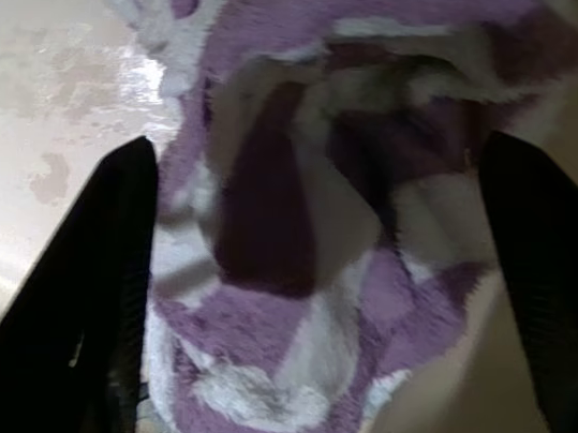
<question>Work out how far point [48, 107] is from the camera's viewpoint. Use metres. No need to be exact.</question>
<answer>Around 0.27 m.</answer>
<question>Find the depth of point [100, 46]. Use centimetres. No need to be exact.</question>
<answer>Around 26 cm.</answer>
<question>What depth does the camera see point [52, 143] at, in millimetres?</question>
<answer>Around 270 mm.</answer>
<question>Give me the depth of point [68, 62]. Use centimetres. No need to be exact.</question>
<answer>Around 26 cm.</answer>
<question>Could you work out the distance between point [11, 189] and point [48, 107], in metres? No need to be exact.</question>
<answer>Around 0.04 m.</answer>
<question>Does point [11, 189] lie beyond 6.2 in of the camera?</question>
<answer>Yep.</answer>
